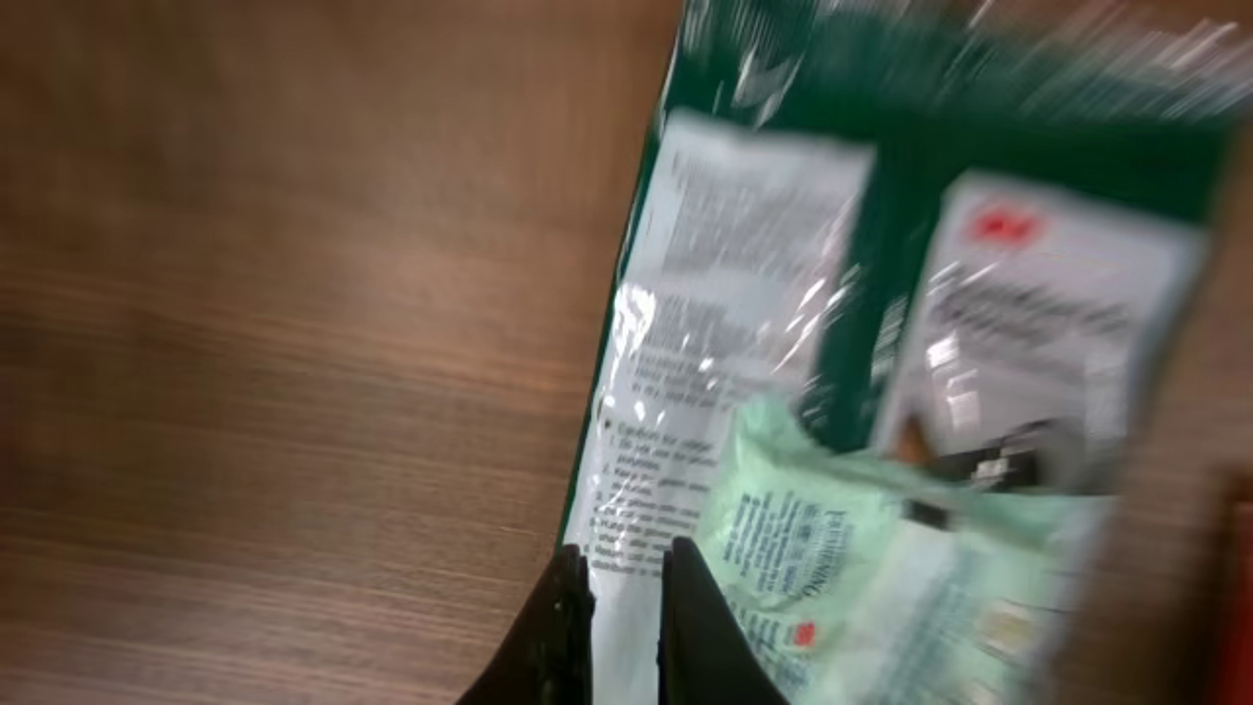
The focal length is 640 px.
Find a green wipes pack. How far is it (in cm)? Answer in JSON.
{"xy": [915, 243], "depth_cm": 15.4}
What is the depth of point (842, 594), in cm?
14.3
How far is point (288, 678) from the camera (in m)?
0.186
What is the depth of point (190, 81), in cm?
18.3
